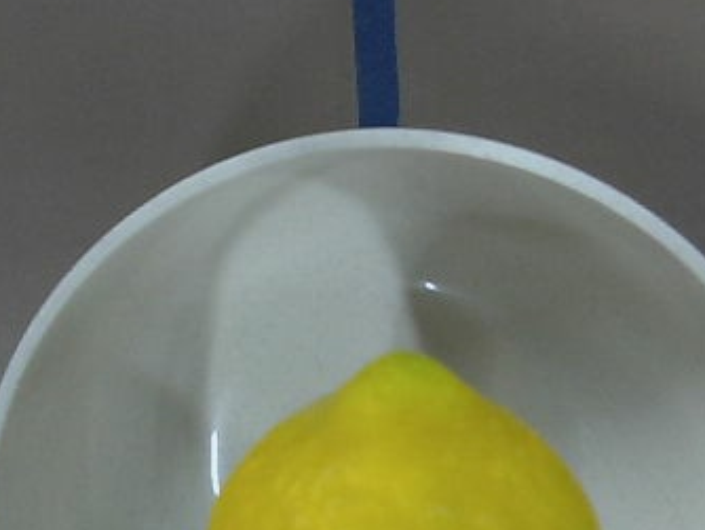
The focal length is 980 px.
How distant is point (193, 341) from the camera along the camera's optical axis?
8.82 inches

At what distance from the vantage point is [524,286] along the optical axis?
0.768 feet

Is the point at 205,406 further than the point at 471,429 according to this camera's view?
Yes

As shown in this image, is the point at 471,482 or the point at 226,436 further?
the point at 226,436

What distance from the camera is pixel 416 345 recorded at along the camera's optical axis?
0.24 m

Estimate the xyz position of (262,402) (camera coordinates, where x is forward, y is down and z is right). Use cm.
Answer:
(23.6, 3.3, -2.2)

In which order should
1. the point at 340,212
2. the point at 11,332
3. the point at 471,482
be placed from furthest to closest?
the point at 11,332 > the point at 340,212 > the point at 471,482

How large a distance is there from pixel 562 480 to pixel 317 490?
37 millimetres

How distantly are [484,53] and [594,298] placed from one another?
6.2 centimetres

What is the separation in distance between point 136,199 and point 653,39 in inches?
5.01

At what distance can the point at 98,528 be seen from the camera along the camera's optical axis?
21.0cm

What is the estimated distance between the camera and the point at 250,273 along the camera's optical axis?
222 mm

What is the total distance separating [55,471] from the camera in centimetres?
19.7

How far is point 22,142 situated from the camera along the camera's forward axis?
24.0cm

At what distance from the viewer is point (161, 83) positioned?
236mm

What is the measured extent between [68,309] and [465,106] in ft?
0.35

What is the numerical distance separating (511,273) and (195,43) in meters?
0.09

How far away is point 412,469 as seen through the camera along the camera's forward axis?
0.14m

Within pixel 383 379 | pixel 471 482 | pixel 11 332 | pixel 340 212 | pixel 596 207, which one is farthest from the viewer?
pixel 11 332

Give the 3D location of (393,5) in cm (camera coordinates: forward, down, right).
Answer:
(23.0, -6.1, 1.0)

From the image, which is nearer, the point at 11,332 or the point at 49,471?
the point at 49,471

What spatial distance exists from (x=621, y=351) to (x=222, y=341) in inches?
3.60

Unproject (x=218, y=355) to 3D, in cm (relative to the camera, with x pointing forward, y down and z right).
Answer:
(23.0, 2.1, -3.2)
